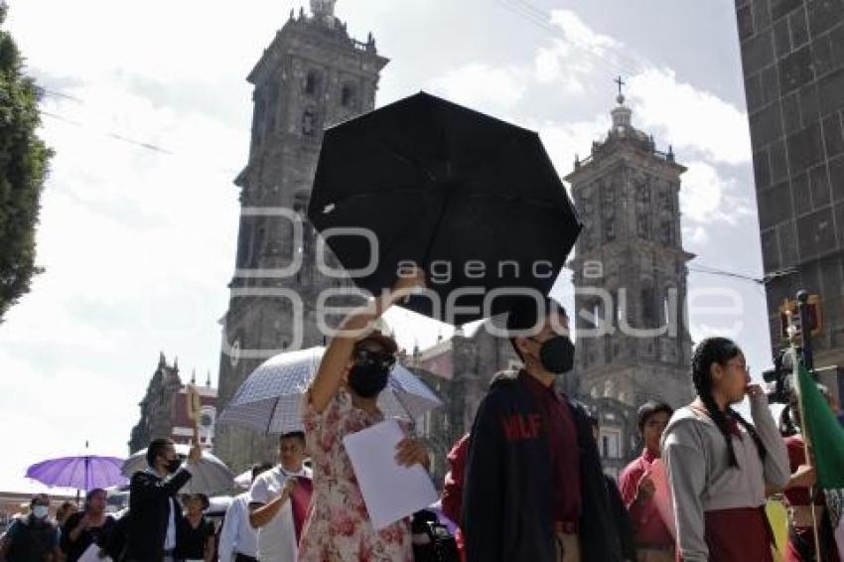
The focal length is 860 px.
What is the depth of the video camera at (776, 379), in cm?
505.1
